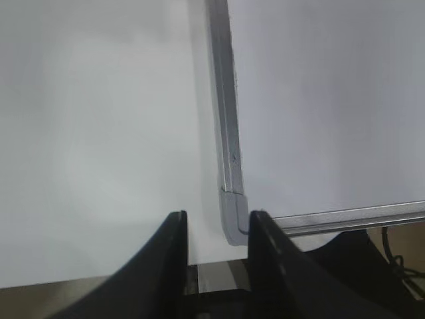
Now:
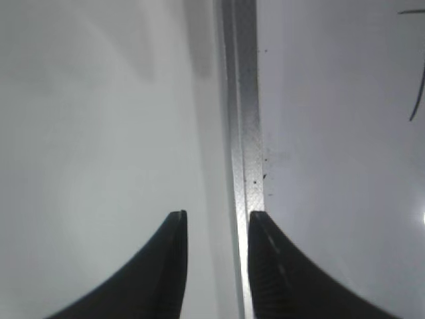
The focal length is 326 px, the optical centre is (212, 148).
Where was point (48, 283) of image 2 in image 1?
[68, 75]
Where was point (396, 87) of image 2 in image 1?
out of view
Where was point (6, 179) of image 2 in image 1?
out of view
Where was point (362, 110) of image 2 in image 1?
out of view
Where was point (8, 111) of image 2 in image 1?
out of view
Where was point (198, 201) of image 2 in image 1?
[187, 10]
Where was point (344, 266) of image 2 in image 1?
[292, 63]
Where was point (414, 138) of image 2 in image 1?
out of view
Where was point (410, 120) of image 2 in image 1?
out of view
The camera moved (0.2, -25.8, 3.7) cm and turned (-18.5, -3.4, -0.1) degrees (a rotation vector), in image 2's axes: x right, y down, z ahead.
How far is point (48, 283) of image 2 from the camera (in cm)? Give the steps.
In image 1: (68, 75)
Lens distortion: small
Corrected for the turn = (68, 75) rotated by (18.5, 3.4, 0.1) degrees = (73, -45)
Shift in y = -45 - 283 = -328 px
Pixels from centre = -45 - 148 = -193 px
Depth = (focal length · move down - pixels from centre · move ahead) / shift = (326 · (-25.8) - (-193) · 3.7) / (-328) = (-8410.8 - (-714.1)) / (-328) = -7696.7 / (-328) = 23.5 cm
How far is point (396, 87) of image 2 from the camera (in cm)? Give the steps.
In image 1: out of view, so can't triangulate
Depth by eye ≈ 18.5 cm
